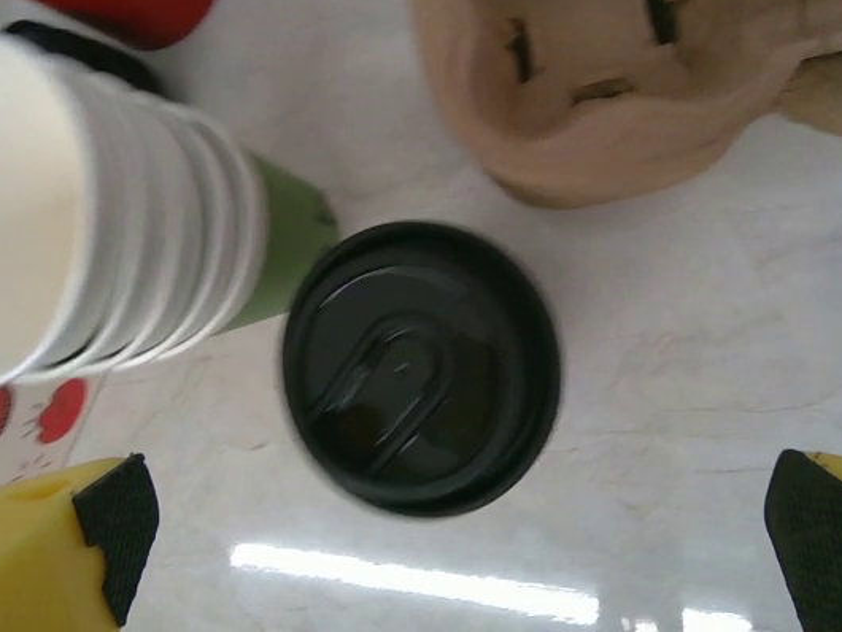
If the black lid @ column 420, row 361 were moved halfway toward the brown pulp cup carrier, would it then be left of the brown pulp cup carrier in the camera's view?
1. no 2. yes

2. yes

Suppose a robot must pull the brown pulp cup carrier, not push it, so it lines up with the image centre. Which side of the brown pulp cup carrier should the gripper hold, left or right?
1. left 2. right

1. left

